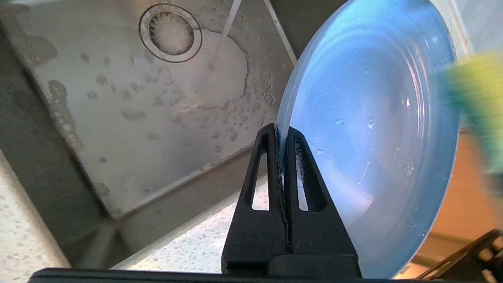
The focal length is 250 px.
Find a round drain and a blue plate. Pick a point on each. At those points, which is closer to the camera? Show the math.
Round drain: pixel (170, 28), depth ≈ 47.6 cm
Blue plate: pixel (362, 105), depth ≈ 18.4 cm
Depths: 18.4 < 47.6
Closer to the camera: blue plate
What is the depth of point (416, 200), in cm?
21.0
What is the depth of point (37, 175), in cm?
24.8
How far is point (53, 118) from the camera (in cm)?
38.0
